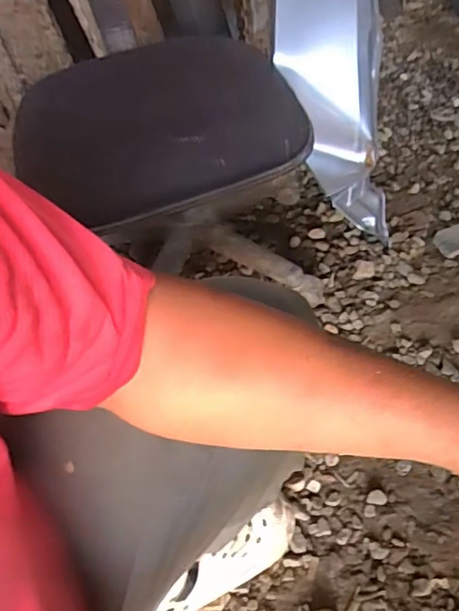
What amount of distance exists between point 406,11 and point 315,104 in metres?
1.043

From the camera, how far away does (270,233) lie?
3.794 feet

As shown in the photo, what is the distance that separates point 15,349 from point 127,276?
80 millimetres

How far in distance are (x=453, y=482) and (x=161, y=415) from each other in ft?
1.897

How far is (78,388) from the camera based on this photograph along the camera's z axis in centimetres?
31.3

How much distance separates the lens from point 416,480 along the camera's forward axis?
0.765 metres

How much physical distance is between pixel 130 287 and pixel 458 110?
1353 millimetres

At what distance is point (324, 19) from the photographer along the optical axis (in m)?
2.134

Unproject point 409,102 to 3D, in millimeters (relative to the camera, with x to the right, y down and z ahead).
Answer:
(485, -536, 1443)

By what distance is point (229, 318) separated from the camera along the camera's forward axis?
0.340 m

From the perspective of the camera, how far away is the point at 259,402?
1.090 ft

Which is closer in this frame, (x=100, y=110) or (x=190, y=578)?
(x=190, y=578)

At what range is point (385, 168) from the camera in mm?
1268

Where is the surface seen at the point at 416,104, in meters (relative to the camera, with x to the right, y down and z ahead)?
(0.504, -0.529, 1.435)

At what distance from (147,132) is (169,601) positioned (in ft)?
2.071

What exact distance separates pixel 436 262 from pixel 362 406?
820 millimetres

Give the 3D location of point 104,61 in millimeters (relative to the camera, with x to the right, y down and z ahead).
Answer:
(-197, -407, 1022)

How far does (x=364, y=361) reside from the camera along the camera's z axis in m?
0.319

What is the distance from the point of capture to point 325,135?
104.7 centimetres
